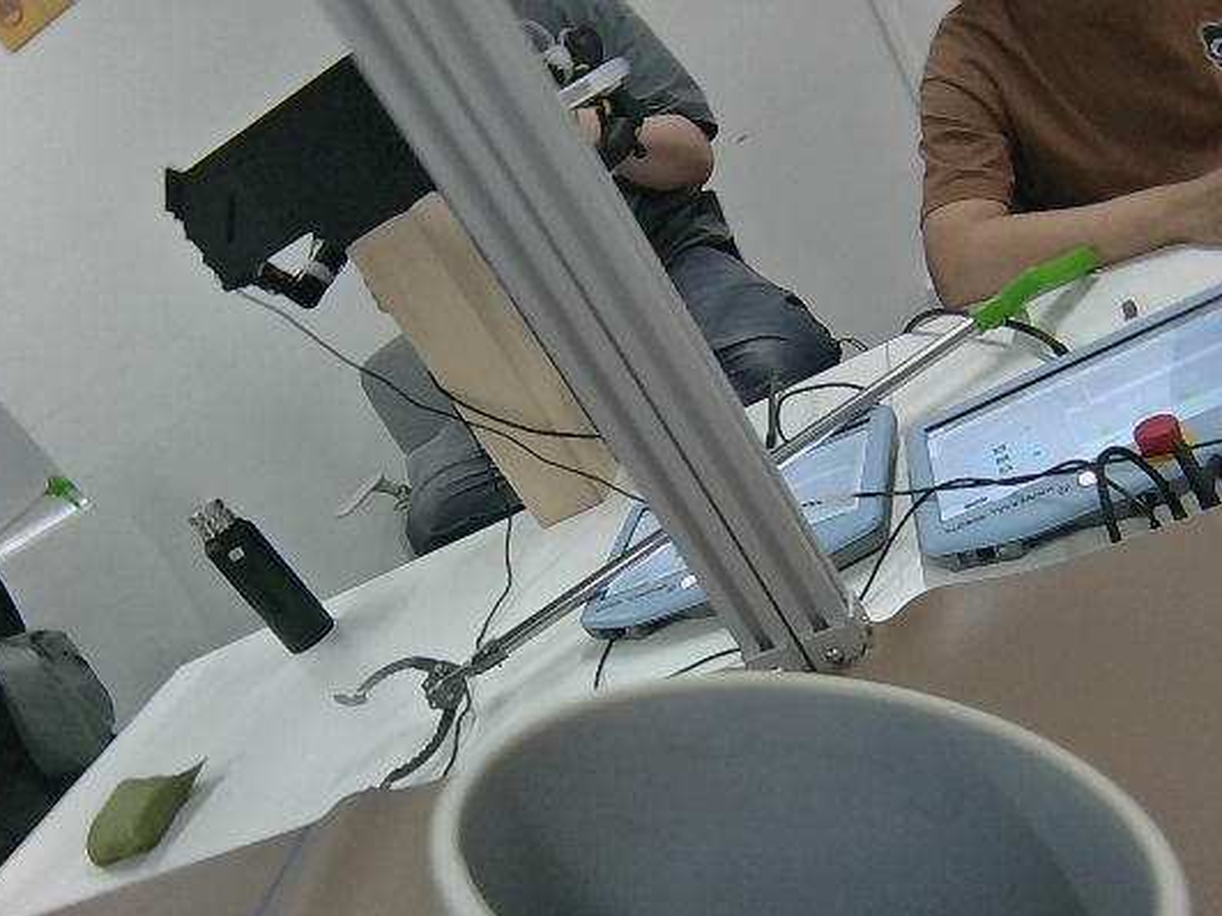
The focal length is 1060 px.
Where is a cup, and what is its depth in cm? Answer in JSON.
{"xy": [749, 887], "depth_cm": 16.5}
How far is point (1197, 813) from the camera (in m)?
0.390
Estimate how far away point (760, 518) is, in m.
0.532
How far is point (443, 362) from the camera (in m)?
1.222
